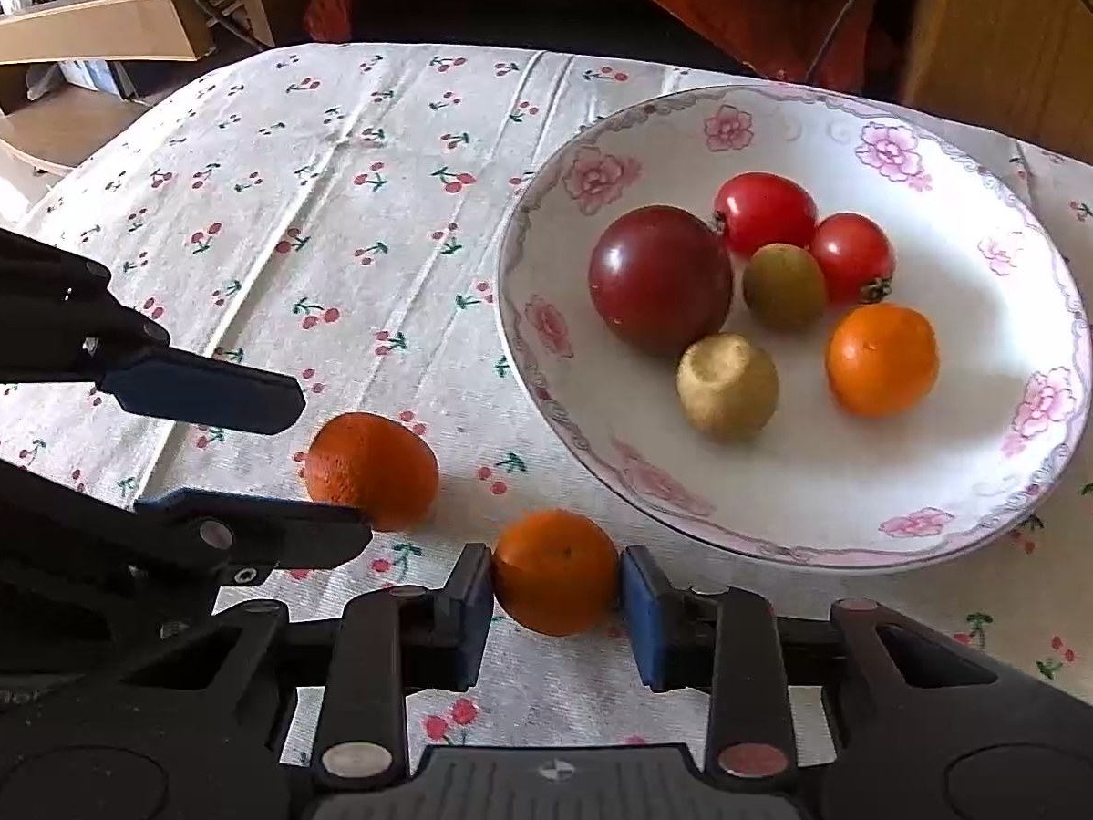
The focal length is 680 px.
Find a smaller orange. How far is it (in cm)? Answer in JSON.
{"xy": [554, 582], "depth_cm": 13.4}
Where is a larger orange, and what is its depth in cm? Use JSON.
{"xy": [374, 471], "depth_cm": 16.2}
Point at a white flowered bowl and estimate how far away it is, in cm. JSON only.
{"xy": [1003, 410], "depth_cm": 16.9}
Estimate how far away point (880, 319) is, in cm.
16.5
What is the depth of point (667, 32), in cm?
35.1
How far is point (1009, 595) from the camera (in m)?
0.153
